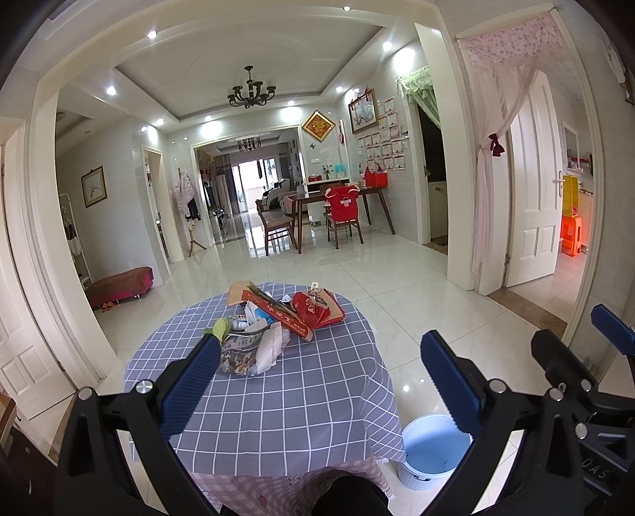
[request] What distance separates pixel (x=216, y=245) from the red bench at (x=118, y=283)? Measure in metres.
[reply] 2.13 meters or so.
[request] Is the light blue bin at (x=432, y=450) further back in the scene than the red bench at (x=118, y=283)?
[reply] no
[request] Camera distance of pixel (x=216, y=245)? Measure in metres.
[reply] It's 4.22 meters away.
